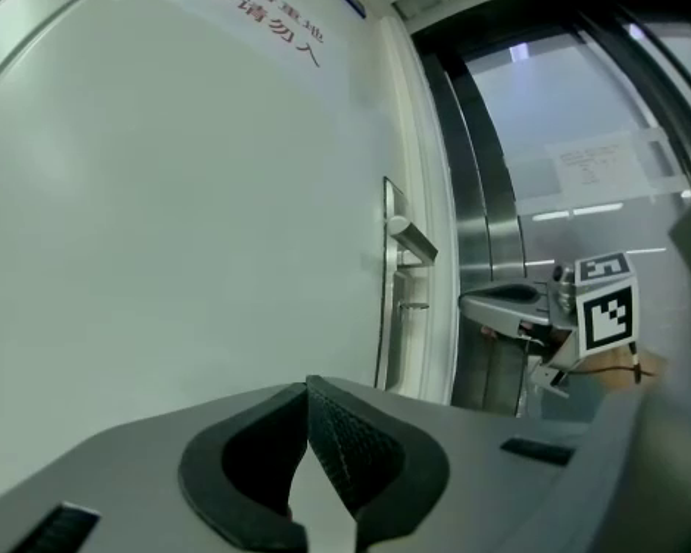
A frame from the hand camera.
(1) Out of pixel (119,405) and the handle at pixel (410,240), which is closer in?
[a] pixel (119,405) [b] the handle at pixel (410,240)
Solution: a
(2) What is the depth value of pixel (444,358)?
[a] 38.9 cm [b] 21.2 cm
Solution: a
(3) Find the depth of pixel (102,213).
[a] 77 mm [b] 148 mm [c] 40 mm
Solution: a
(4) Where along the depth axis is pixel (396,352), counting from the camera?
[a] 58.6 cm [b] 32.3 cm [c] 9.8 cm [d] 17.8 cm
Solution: b
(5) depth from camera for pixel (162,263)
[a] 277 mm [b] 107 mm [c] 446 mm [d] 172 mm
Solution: b
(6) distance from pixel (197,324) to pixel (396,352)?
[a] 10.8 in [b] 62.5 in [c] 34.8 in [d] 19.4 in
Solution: a
